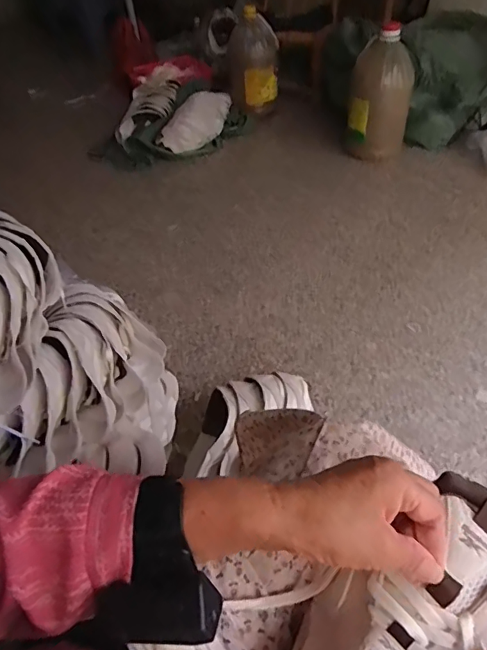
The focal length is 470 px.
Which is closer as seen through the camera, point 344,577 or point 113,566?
point 113,566

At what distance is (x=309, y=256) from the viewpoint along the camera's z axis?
1.294 metres

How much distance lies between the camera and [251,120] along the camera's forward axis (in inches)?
71.30

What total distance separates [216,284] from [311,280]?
0.811 ft

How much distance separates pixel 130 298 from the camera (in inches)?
47.26

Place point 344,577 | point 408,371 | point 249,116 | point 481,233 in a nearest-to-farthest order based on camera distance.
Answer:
point 344,577, point 408,371, point 481,233, point 249,116

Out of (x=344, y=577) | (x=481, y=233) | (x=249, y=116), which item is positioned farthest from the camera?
(x=249, y=116)

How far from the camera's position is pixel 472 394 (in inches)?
37.83

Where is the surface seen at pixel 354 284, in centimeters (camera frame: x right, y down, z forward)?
(28.1, -10.2, 120.1)

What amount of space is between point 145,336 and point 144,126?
1.110 m

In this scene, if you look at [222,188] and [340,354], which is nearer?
[340,354]

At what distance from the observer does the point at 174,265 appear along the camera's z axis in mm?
1340

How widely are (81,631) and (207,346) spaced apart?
2.474 feet

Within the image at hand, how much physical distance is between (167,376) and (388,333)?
0.538 metres

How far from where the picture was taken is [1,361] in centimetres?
55.7

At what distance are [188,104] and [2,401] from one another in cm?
141.6

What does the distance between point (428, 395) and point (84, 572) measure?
832mm

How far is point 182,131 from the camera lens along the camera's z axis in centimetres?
162.4

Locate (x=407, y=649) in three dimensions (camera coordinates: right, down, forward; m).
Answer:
(0.105, 0.207, 0.301)

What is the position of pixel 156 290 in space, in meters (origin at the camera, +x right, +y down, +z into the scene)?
(-0.230, -0.090, 1.243)

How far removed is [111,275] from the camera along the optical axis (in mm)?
1247

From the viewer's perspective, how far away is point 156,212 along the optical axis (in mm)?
1530

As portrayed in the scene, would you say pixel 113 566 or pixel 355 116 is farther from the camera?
pixel 355 116
